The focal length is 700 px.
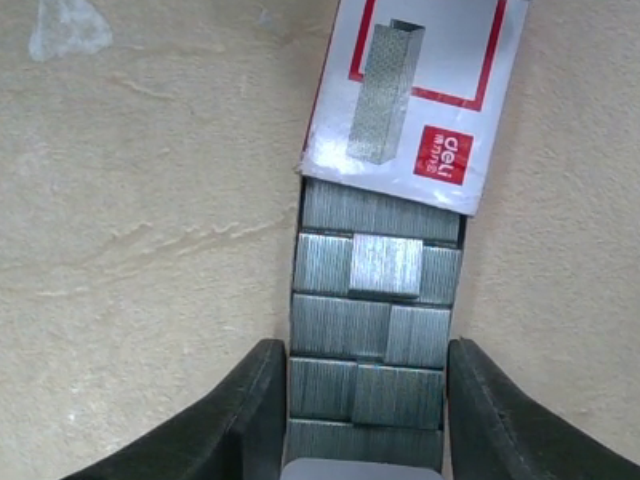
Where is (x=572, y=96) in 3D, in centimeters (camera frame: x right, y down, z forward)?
(5.6, -3.2, 15.3)

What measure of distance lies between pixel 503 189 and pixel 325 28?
2.06 inches

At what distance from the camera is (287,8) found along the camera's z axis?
0.153m

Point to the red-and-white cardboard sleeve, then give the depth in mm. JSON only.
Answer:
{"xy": [412, 63], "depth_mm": 137}

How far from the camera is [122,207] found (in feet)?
0.505

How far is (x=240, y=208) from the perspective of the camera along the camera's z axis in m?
0.154

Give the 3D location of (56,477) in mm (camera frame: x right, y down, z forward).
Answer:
(-58, 53, 155)

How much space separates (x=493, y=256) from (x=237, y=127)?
0.207ft

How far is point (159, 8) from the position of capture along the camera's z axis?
154 millimetres

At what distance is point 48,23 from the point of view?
0.154 metres

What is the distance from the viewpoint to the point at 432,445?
14.3 cm

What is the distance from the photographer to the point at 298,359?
5.65 inches

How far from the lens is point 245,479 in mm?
92

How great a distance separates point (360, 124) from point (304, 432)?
64 mm

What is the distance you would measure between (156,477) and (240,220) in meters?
0.084
